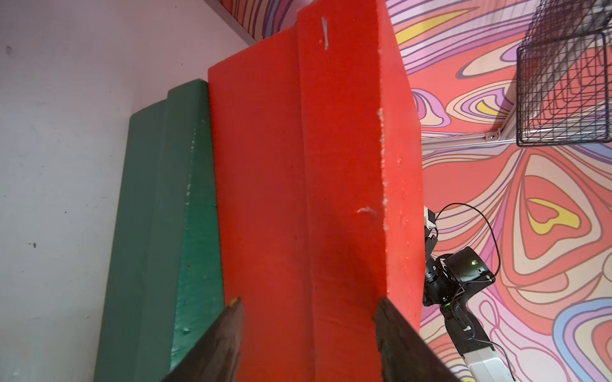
- Find the offset of the green box near (159, 215) from the fingertip point, expressed in the gripper frame. Give it in inches. Roughly is fine. Tell me briefly.
- The move is 4 in left, 0 in up and 3 in forward.
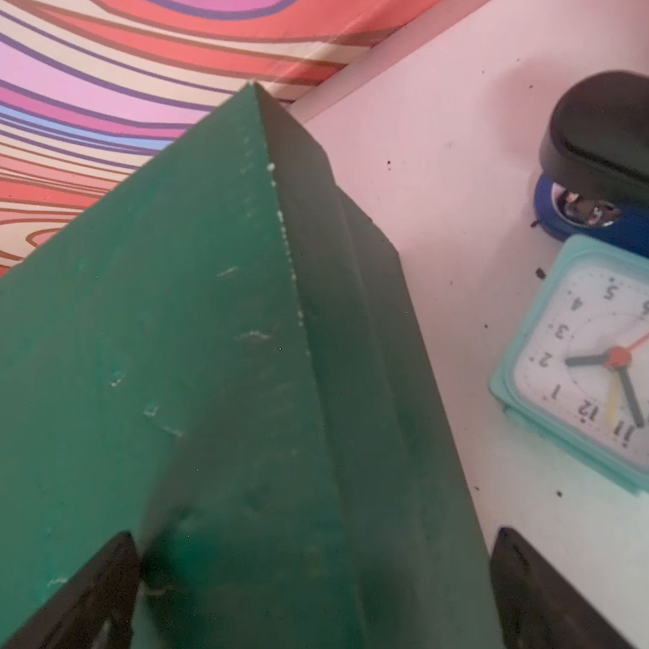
- Find the offset of the teal clock near (634, 365) from the fingertip point, expressed in the gripper frame. Give it in inches. Roughly is fine. Tell me briefly.
- The move is 4 in right, 1 in up and 2 in forward.
